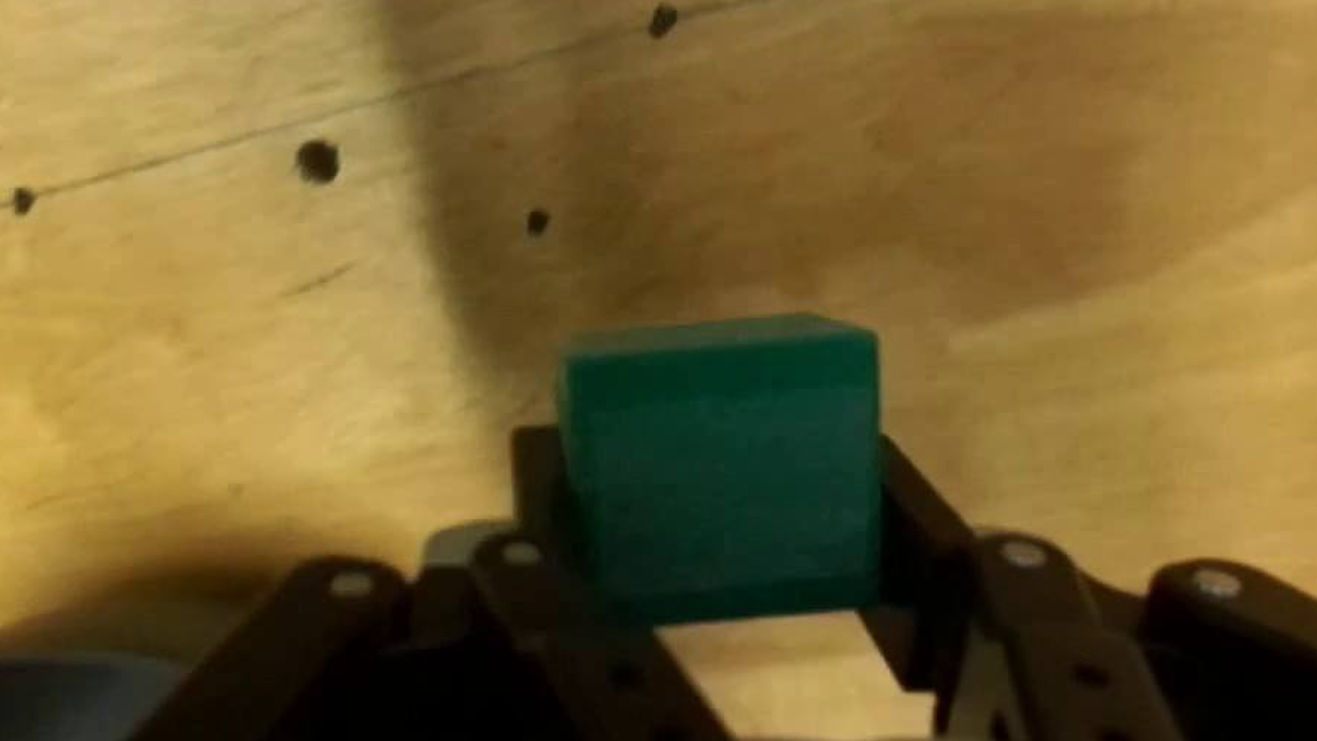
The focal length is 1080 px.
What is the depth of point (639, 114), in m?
0.232
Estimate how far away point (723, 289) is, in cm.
24.2
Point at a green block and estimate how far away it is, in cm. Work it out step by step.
Location: (726, 454)
Edges: (570, 483), (882, 457)
Size in pixels = √((882 - 570)² + (483 - 457)²) = 313 px
True size ≈ 4.2 cm
Depth = focal length × true size / size in pixels = 1080 × 4.2 / 313 = 14.5 cm
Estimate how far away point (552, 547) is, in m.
0.128
